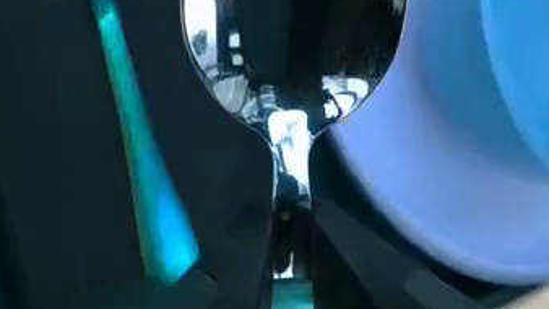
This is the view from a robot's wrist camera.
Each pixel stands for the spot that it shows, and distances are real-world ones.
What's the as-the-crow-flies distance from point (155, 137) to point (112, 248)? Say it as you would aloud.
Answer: Five centimetres.
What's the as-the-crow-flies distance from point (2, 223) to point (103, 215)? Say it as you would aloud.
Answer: Four centimetres.
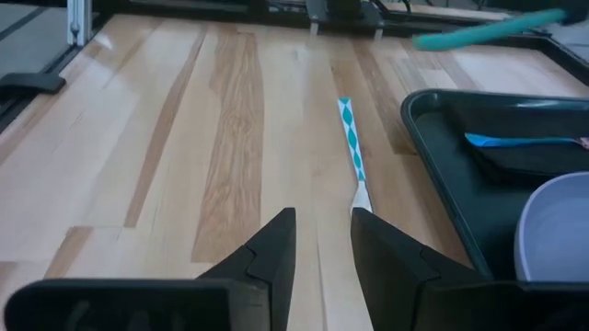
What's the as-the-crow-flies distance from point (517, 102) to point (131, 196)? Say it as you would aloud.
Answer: Forty-three centimetres.
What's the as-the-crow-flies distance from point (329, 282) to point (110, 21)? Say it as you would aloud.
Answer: Forty-seven centimetres.
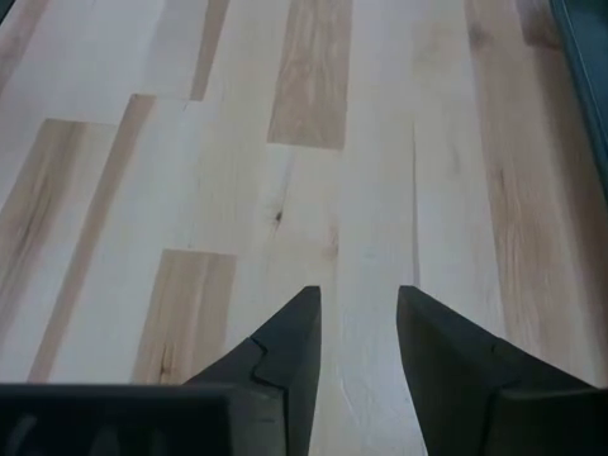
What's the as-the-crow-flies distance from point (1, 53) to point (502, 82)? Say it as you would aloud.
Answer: Thirty-two centimetres.
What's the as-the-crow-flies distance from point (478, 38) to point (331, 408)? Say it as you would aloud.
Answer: Twenty-seven centimetres.
